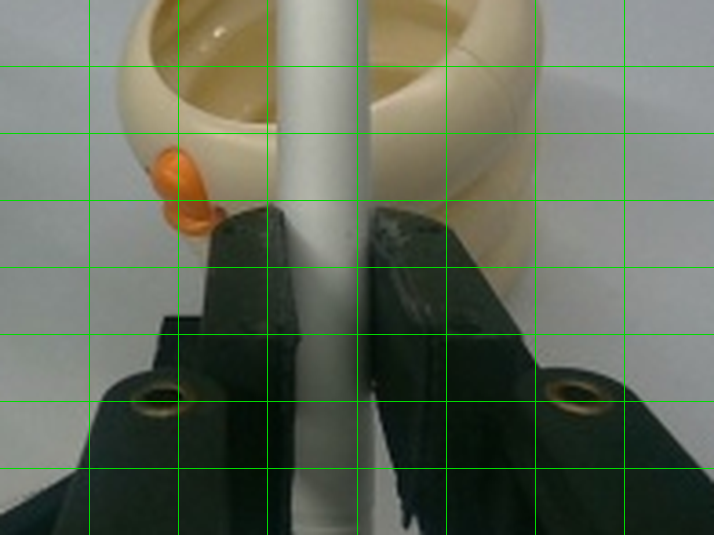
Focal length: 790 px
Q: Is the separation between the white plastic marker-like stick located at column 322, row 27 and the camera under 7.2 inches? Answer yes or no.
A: Yes
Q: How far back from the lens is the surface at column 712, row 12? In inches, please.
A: The camera is separated from the surface at column 712, row 12 by 11.3 inches.
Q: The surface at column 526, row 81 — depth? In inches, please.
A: The depth of the surface at column 526, row 81 is 6.8 inches.
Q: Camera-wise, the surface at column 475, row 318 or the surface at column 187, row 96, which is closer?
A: Checking the surface at column 475, row 318 against the surface at column 187, row 96, the one with less depth is the surface at column 475, row 318.
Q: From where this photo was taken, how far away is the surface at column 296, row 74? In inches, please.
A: Relative to the camera, the surface at column 296, row 74 sits at a depth of 3.5 inches.
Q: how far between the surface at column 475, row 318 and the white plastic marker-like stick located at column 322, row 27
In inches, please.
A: Between the surface at column 475, row 318 and the white plastic marker-like stick located at column 322, row 27, the distance is 1.5 inches.
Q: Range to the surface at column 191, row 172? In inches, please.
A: The camera sees the surface at column 191, row 172 at a depth of 6.4 inches.
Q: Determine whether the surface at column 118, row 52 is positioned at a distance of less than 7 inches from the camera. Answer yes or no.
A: No
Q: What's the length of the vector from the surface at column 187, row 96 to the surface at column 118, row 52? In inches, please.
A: The 3D distance between the surface at column 187, row 96 and the surface at column 118, row 52 comes to 5.3 inches.
